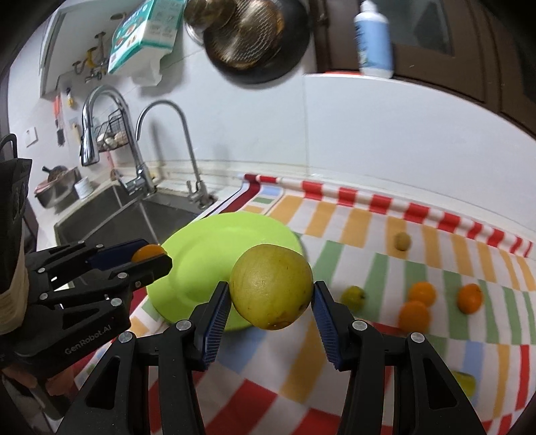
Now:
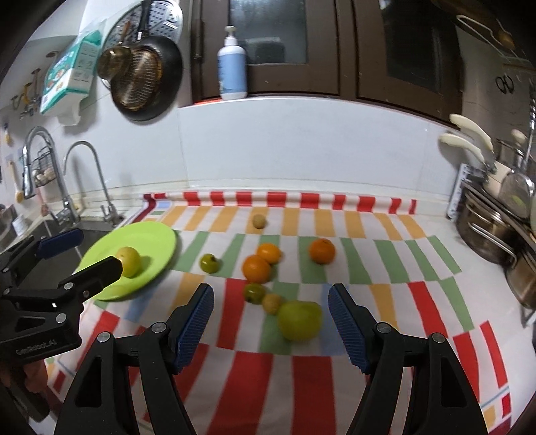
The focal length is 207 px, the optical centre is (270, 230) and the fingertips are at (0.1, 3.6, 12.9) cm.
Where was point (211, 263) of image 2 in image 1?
[360, 301]
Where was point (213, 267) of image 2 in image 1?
[360, 305]
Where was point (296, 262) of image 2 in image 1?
[444, 307]
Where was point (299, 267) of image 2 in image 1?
[448, 315]
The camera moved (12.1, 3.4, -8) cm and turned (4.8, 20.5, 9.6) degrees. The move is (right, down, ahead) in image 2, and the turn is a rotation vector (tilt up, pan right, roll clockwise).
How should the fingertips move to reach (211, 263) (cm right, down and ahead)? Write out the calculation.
Same point in image 1: (360, 301)
Lens distortion: too large to triangulate
Depth ~ 29.5 cm
Right of the camera ~ -8.7 cm
Down from the camera ~ 4.9 cm
From the fingertips = (right, down, depth) - fingertips = (-8.7, 4.9, 29.5) - (0.1, 3.6, 12.9) = (-8.8, 1.3, 16.6) cm
Between the fingers? no
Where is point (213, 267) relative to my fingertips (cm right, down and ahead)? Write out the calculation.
Same point in image 1: (360, 305)
Lens distortion: too large to triangulate
Depth ~ 29.7 cm
Right of the camera ~ -8.6 cm
Down from the camera ~ 5.6 cm
From the fingertips = (right, down, depth) - fingertips = (-8.6, 5.6, 29.7) - (0.1, 3.6, 12.9) = (-8.7, 2.0, 16.8) cm
Between the fingers? no
